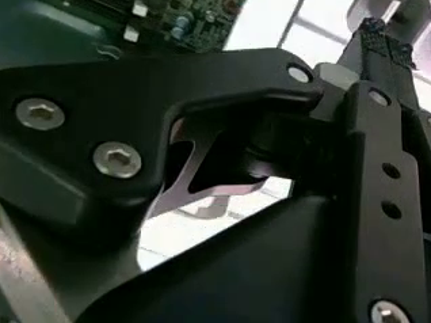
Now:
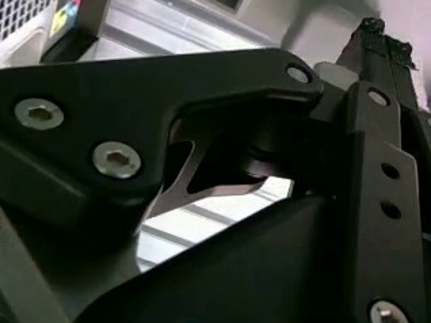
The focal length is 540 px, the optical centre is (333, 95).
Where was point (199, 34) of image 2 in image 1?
hidden
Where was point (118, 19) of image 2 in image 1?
hidden
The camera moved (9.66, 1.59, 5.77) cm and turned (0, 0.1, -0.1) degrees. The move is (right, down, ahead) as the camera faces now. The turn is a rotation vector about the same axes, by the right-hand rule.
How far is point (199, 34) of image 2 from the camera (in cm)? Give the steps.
Same point in image 1: hidden, so can't triangulate
Depth by eye ≈ 33.9 cm
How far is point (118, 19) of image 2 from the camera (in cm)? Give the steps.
Same point in image 1: hidden, so can't triangulate
Depth by eye ≈ 33.7 cm
